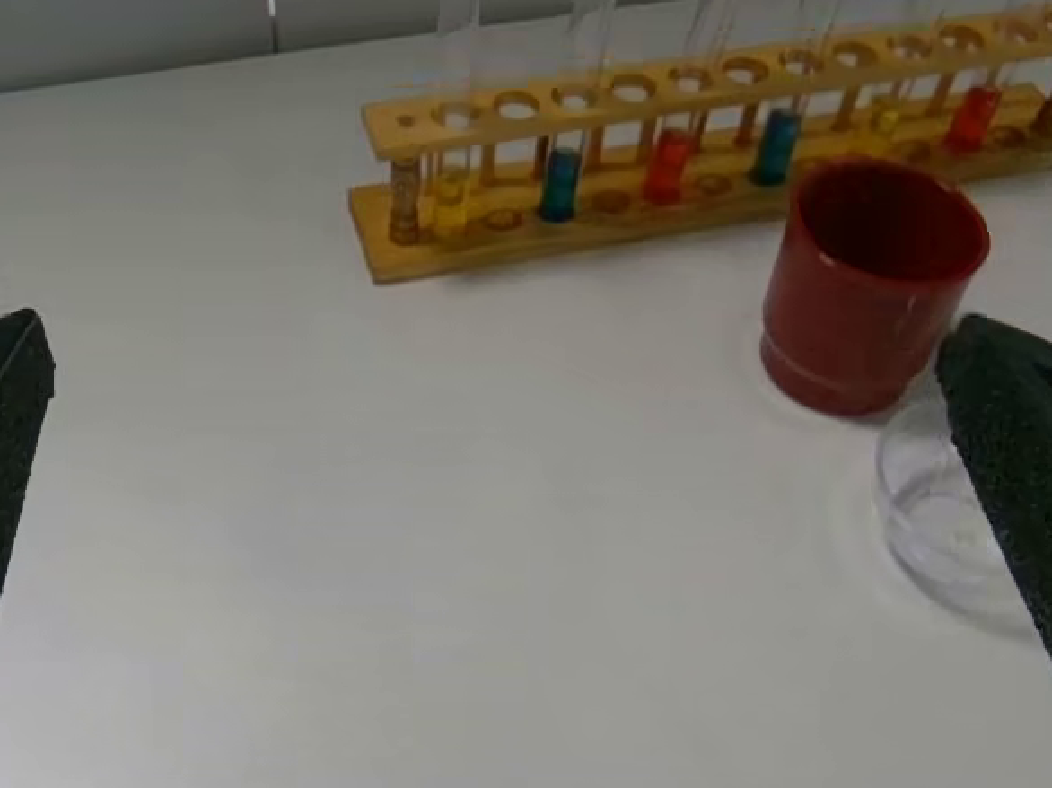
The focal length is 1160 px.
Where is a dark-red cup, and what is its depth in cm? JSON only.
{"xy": [887, 234], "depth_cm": 52.8}
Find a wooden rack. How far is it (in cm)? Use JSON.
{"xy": [648, 96], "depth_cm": 54.5}
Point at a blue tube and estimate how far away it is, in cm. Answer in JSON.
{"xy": [776, 144], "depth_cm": 59.9}
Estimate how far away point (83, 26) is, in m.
0.710
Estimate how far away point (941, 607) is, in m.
0.458
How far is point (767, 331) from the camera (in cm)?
52.7
